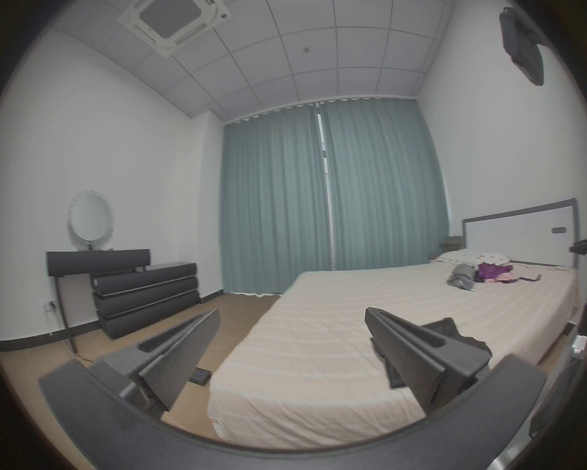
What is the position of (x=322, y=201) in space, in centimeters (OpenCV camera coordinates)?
(37.2, -43.2, 198.7)

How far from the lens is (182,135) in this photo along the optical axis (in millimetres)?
1920

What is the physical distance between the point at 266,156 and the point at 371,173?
4.912 feet

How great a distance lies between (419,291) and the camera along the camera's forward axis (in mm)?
737

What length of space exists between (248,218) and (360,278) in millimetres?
1663

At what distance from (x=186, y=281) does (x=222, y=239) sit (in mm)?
835

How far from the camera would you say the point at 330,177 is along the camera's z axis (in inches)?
77.37

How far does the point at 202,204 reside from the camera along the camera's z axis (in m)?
1.969

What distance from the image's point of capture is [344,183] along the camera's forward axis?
1.925 meters

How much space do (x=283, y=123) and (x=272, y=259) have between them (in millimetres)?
2043

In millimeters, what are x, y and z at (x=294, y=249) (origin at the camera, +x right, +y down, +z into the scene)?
(20, 184, 2049)

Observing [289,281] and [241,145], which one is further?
[241,145]

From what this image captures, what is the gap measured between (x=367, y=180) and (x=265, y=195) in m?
1.391

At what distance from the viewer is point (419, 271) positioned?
1164 millimetres

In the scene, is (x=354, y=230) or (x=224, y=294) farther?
(x=224, y=294)

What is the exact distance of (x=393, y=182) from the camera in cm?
178.0

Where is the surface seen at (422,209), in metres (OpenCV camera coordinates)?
(1.685, -0.337, 1.700)

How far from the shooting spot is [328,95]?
74.60 inches

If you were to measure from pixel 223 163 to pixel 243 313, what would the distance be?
2.244 m

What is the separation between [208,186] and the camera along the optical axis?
206.6 centimetres

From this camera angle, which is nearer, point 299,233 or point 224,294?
point 299,233
